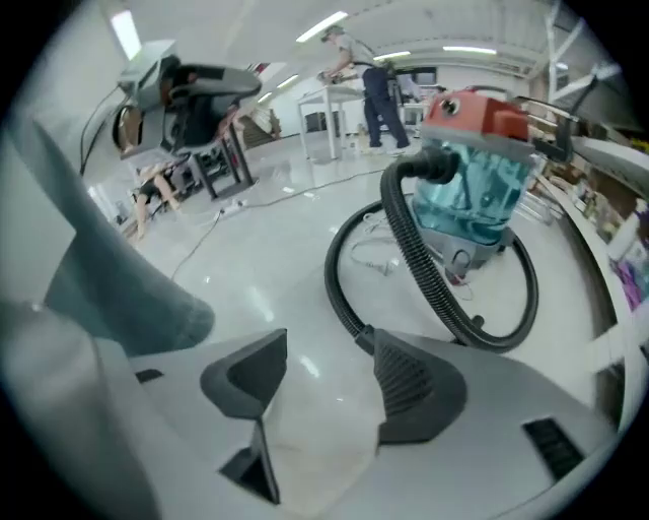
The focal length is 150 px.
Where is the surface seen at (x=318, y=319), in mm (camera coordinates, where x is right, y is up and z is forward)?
(-17, -157, 362)

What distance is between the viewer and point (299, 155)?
2.21 m

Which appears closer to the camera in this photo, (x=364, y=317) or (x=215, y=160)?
(x=364, y=317)

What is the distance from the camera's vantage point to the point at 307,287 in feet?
1.42

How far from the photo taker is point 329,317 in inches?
14.22

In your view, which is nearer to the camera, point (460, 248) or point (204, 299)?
point (460, 248)

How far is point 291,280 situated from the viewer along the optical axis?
18.00 inches

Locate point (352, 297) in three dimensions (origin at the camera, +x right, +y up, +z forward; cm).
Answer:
(7.0, -10.8, 38.9)

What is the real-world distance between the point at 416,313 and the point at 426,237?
0.709 feet

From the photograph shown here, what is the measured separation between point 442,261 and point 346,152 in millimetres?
2020

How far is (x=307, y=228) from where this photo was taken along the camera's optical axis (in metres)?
0.64

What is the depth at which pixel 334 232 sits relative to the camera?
592mm

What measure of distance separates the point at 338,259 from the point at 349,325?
0.704ft

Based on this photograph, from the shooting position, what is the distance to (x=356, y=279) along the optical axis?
423 mm

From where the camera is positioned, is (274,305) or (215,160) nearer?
(274,305)

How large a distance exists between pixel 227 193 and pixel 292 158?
1.20 m

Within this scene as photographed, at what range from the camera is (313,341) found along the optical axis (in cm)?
32.5
